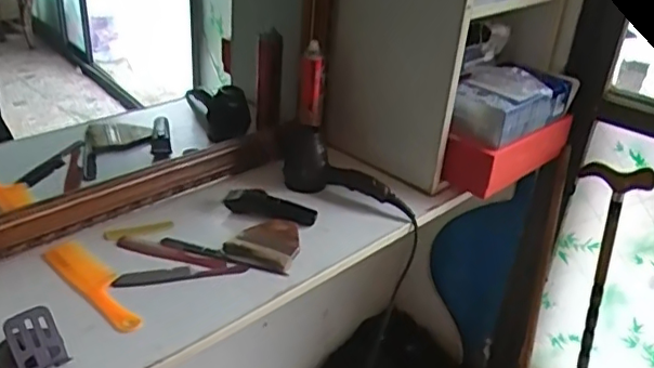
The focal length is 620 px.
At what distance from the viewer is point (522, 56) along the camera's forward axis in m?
1.36

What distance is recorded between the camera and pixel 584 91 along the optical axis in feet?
4.39

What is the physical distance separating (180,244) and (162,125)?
37.6 cm

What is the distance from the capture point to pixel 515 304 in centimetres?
168.3

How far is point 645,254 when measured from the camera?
1.41m

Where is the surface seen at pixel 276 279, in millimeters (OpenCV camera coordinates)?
(-81, 153, 990)

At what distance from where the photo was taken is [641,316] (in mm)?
1467

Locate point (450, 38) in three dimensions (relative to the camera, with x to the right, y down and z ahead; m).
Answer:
(0.218, -0.256, 1.086)

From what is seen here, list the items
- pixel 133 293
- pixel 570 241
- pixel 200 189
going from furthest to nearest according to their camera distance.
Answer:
pixel 570 241, pixel 200 189, pixel 133 293

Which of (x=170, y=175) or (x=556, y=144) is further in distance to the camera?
(x=556, y=144)

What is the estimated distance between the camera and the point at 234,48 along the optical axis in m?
1.49

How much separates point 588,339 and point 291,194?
813 millimetres

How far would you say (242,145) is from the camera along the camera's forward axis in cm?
118.5

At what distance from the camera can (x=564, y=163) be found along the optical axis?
140.1cm

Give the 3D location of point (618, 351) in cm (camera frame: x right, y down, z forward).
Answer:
(72.0, 41.3, 152.6)

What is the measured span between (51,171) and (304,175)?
470 mm

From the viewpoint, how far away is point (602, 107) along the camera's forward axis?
1.35m

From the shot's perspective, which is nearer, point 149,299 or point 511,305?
point 149,299

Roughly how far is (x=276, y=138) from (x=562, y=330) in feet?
3.10

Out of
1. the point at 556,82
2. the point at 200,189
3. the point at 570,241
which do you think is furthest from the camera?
the point at 570,241

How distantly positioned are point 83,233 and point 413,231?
1.826ft

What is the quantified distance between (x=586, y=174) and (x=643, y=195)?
12.5 cm
